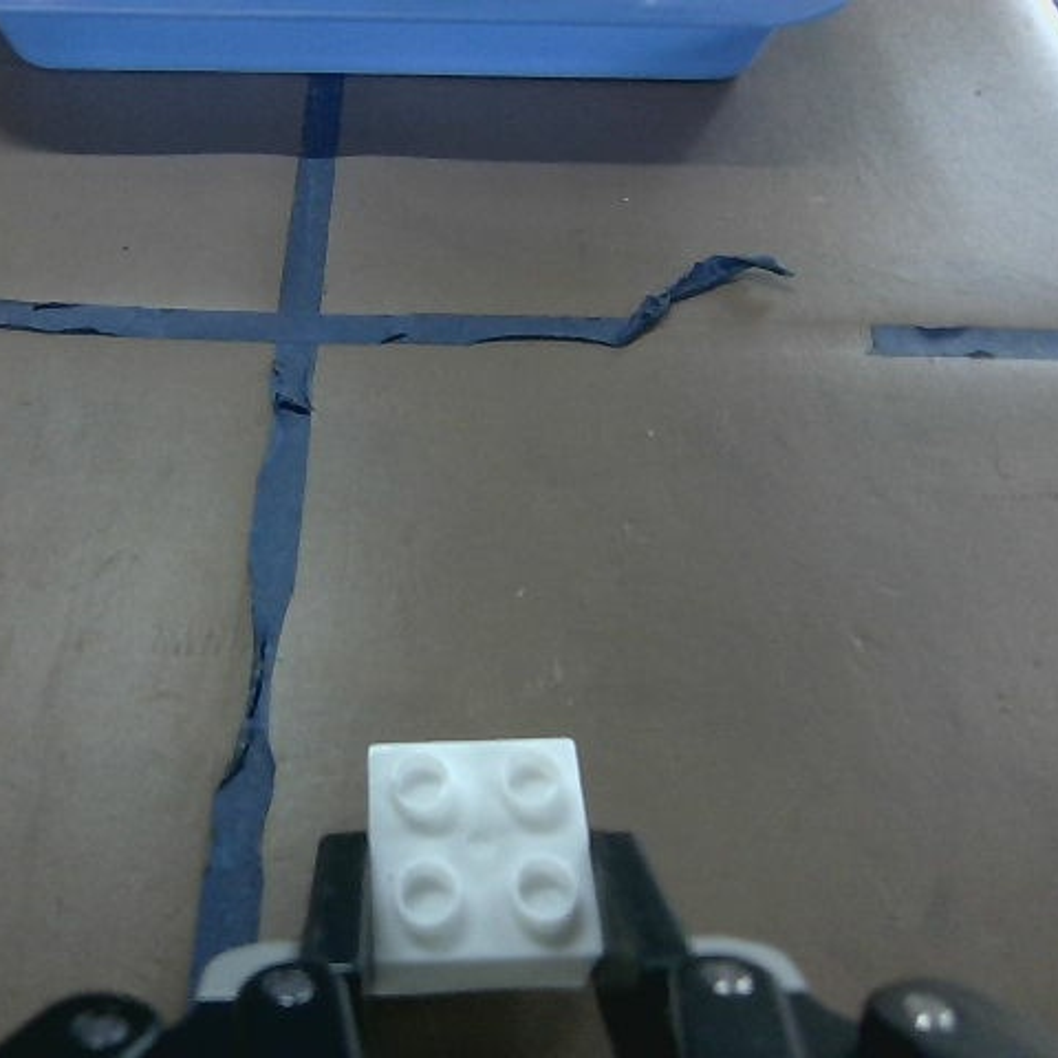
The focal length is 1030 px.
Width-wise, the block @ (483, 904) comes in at 3.0 centimetres.
